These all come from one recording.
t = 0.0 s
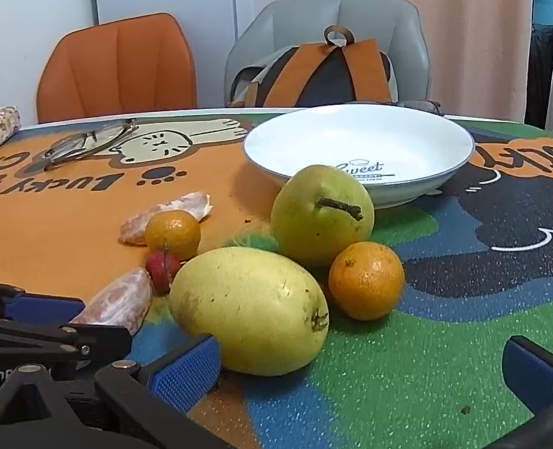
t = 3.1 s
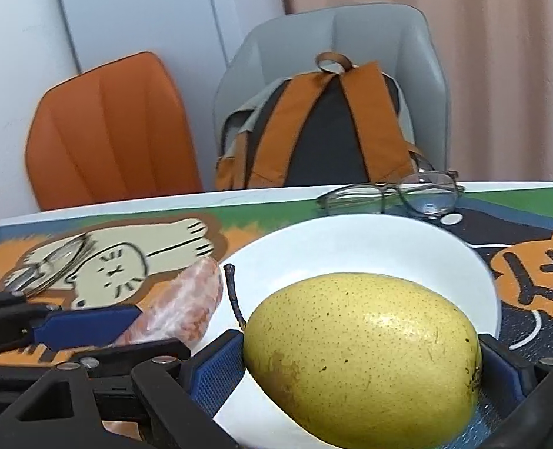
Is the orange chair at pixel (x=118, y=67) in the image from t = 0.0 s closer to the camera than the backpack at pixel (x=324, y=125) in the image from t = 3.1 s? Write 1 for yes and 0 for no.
0
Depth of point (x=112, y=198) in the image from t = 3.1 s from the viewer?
1142 mm
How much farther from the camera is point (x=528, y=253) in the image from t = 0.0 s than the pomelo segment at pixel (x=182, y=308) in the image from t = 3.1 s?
80 mm
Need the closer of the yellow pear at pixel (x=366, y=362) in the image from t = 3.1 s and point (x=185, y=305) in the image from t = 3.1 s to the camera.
the yellow pear at pixel (x=366, y=362) in the image from t = 3.1 s
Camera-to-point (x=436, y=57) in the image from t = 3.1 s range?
665 mm
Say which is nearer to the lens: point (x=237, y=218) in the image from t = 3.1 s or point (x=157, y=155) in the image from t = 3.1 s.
point (x=237, y=218) in the image from t = 3.1 s
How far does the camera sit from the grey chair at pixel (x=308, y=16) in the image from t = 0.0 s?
952 mm
